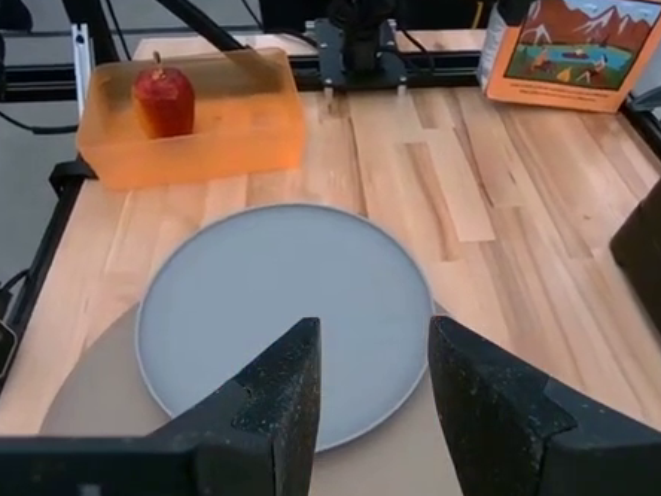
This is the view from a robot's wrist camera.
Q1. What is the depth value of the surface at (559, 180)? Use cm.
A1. 58.3

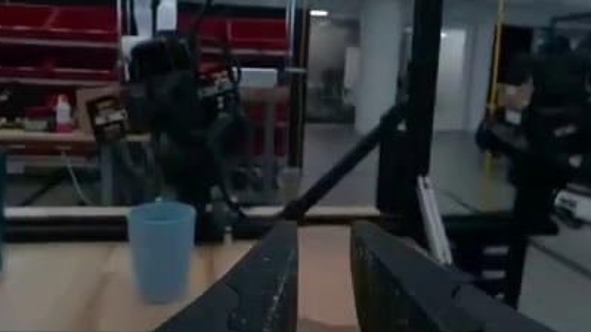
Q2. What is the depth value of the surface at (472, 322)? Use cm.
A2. 6.3

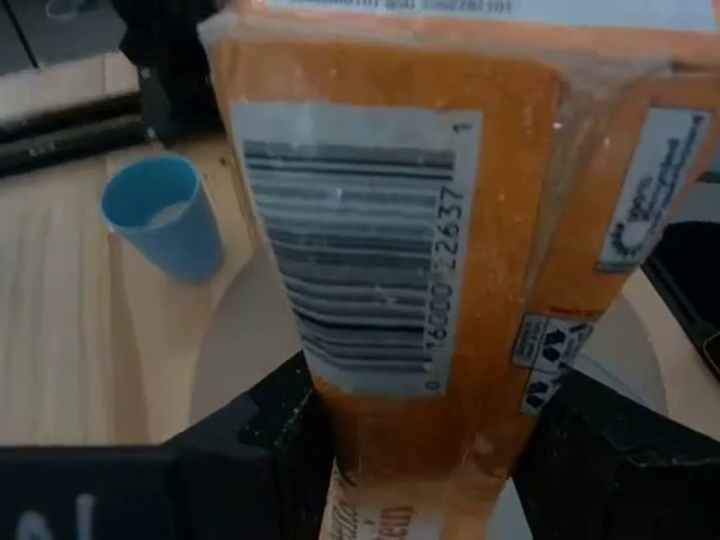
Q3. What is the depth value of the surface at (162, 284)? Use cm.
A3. 46.1

